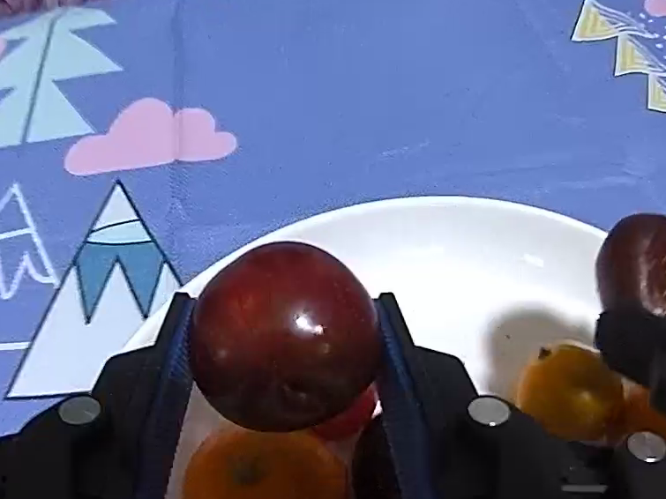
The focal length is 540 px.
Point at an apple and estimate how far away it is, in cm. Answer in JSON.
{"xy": [286, 336], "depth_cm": 9.6}
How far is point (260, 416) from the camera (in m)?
0.097
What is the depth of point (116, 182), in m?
0.252
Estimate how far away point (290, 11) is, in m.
0.350
